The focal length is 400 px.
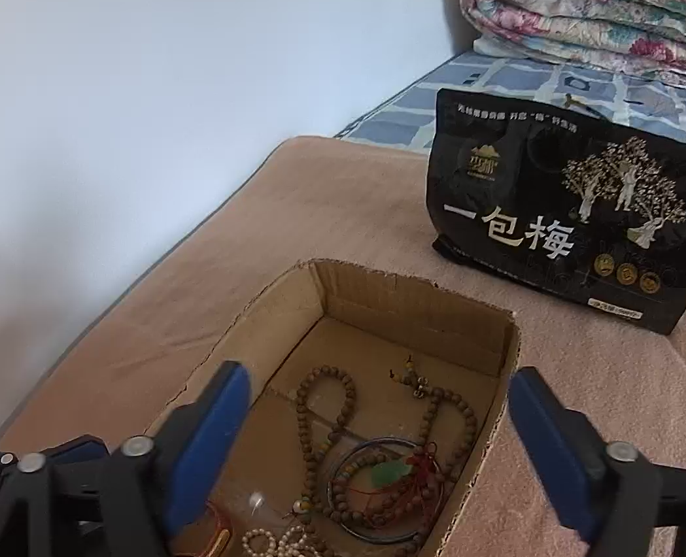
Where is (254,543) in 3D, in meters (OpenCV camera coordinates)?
(-0.058, 0.165, 0.207)

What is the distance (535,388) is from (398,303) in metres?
0.188

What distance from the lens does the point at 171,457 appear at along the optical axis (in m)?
0.076

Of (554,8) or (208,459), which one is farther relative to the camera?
(554,8)

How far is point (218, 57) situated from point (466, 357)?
0.444 meters

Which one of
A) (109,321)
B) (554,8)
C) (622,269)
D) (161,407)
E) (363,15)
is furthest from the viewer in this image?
(554,8)

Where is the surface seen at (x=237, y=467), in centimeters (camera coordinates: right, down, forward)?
(-7.5, 13.1, 25.1)

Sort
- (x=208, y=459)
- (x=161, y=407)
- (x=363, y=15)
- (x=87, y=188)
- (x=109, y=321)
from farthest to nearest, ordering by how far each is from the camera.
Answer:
1. (x=363, y=15)
2. (x=109, y=321)
3. (x=87, y=188)
4. (x=161, y=407)
5. (x=208, y=459)

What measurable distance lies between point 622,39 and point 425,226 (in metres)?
0.799

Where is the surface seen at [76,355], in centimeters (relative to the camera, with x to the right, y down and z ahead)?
(-28.8, 8.6, 36.0)

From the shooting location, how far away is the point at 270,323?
0.289 m

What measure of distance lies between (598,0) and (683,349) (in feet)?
2.841

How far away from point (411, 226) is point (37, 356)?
44.5 cm

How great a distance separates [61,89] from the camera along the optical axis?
297mm

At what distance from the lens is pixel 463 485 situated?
0.563 feet

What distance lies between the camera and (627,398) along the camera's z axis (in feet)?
0.728

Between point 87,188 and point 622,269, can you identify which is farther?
point 87,188

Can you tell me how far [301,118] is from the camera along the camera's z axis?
23.20 inches

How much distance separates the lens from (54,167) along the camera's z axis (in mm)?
321

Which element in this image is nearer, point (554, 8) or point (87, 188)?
point (87, 188)

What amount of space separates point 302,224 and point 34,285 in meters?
0.313

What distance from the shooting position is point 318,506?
0.715ft

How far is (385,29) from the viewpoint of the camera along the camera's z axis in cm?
67.8
